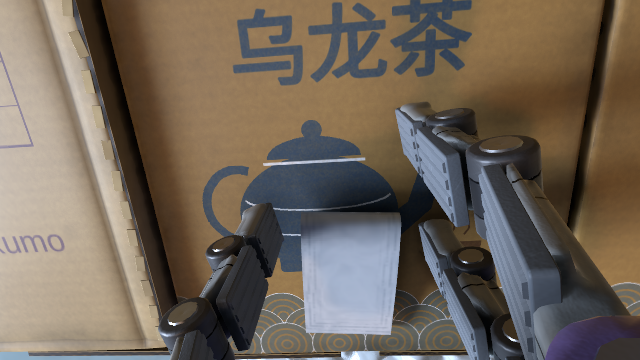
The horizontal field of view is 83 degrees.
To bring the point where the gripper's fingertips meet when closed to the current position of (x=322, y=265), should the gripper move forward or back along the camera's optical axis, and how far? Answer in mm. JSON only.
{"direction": "forward", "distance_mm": 29}

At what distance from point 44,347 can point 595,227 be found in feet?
0.984

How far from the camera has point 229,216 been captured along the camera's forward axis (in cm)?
18.2

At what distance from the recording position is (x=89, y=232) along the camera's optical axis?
0.177 metres

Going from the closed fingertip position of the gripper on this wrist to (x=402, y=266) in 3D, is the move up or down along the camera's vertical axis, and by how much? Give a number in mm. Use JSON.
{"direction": "down", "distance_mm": 26}

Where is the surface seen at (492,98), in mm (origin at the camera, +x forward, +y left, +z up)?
(156, -75, 35)

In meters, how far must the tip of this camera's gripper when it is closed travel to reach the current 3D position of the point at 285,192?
0.042

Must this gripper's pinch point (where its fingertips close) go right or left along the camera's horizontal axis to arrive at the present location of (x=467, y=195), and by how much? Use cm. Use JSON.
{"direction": "right", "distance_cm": 3.0}

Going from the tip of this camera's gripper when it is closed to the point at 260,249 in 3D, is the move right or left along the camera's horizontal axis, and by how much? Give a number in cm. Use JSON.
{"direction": "left", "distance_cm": 3.3}

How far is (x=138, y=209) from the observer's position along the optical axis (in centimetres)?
17.6

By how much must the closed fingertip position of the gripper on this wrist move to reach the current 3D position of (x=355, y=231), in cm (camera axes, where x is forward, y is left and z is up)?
(2.1, -0.7, -0.5)

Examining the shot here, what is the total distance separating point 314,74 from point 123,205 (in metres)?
0.108

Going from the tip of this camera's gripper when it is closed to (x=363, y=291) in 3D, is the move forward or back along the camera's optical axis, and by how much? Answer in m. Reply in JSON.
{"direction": "forward", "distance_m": 0.035}

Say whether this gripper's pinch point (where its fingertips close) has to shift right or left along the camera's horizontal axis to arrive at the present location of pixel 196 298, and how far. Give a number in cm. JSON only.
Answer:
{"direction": "left", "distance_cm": 4.6}

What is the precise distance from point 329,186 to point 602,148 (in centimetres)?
12.3

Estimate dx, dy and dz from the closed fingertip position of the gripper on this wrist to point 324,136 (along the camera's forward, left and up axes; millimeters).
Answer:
(20, 8, 39)

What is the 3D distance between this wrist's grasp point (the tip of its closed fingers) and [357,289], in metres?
0.051

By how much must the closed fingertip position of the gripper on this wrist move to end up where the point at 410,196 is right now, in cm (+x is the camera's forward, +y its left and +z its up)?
(2.8, -3.4, 1.1)

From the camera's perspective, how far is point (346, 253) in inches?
6.72

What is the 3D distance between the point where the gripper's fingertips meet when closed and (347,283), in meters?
0.046
